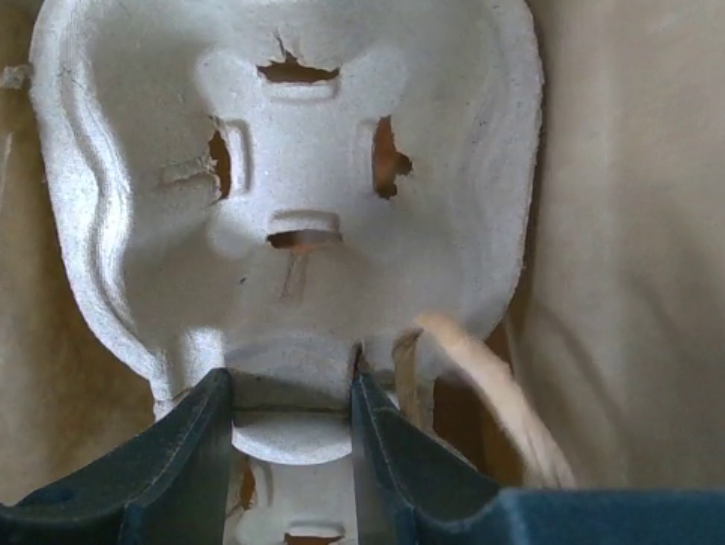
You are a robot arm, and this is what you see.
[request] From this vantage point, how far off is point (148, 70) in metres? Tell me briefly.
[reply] From the viewpoint of this photo, point (148, 70) is 0.135 m away.
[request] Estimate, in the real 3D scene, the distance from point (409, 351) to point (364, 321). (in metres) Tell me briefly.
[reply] As the crow flies, point (409, 351) to point (364, 321) is 0.014 m.
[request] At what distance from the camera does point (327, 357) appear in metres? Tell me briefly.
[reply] Along the camera's viewing axis, point (327, 357) is 0.143 m out.
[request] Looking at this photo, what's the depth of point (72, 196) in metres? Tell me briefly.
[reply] Point (72, 196) is at a depth of 0.128 m.
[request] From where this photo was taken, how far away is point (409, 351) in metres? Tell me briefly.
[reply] Point (409, 351) has a depth from the camera of 0.149 m.
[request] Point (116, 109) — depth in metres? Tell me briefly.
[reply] The distance from the camera to point (116, 109) is 0.131 m.
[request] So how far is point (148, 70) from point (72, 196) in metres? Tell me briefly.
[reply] Taking depth into account, point (148, 70) and point (72, 196) are 0.034 m apart.
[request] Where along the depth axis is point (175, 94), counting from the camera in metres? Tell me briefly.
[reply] Point (175, 94) lies at roughly 0.144 m from the camera.
